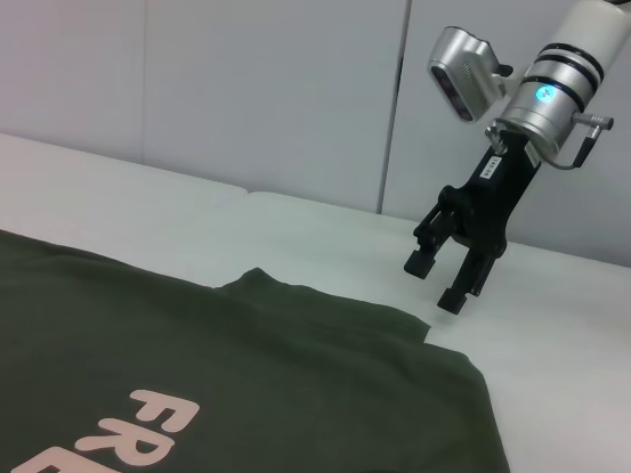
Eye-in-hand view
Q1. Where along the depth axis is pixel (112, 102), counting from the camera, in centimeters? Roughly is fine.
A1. 95 centimeters.

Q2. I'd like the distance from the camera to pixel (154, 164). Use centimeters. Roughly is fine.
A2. 96 centimeters.

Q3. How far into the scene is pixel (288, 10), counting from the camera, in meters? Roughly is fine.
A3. 0.83 meters.

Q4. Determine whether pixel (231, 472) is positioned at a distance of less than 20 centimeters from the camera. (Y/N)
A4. N.

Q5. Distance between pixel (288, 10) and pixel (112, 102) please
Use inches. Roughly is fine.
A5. 11 inches.

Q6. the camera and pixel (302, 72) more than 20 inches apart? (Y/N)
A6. Y.

